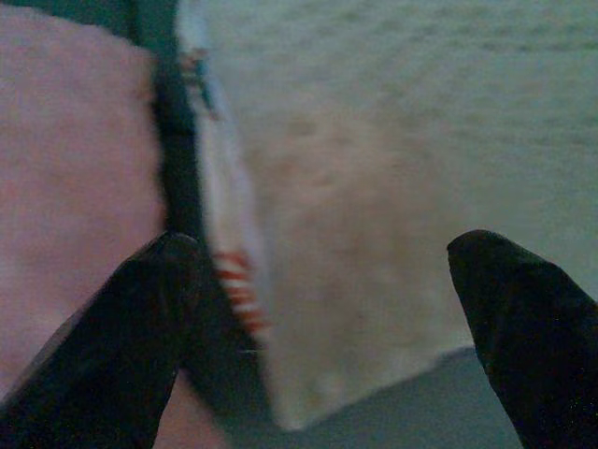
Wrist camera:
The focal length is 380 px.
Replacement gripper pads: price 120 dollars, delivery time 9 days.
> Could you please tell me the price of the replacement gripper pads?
The replacement gripper pads cost 120 dollars.
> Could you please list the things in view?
Two dark gripper fingers, a pink fabric-like item, a beige and pale cloth-like item, a white strip with red markings, a dark surface
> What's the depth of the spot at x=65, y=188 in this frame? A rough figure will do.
0.17 meters.
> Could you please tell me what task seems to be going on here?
The gripper seems to be reaching toward some soft, cloth-like items, perhaps to pick one up or arrange them.
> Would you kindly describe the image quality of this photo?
The photo is dim, grainy and quite blurry.
